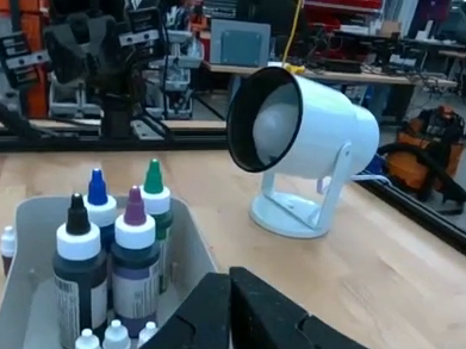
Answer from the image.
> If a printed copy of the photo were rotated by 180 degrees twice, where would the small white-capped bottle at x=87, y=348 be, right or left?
left
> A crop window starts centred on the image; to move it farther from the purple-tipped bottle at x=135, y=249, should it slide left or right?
right
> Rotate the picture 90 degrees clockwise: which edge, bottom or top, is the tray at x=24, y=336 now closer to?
top
